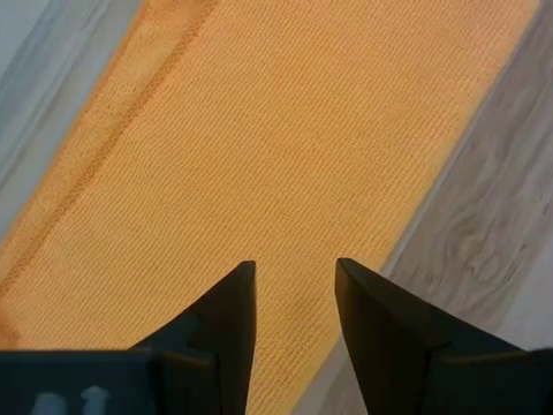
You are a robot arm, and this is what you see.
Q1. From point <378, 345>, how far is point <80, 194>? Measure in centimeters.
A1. About 15.7 cm

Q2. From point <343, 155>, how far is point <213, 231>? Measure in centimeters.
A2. About 6.8 cm

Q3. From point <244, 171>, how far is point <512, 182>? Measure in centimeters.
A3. About 11.7 cm

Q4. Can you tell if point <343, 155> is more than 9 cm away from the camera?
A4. Yes

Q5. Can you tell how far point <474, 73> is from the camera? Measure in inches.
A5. About 6.7 in

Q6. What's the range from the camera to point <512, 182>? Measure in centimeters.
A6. About 16.6 cm

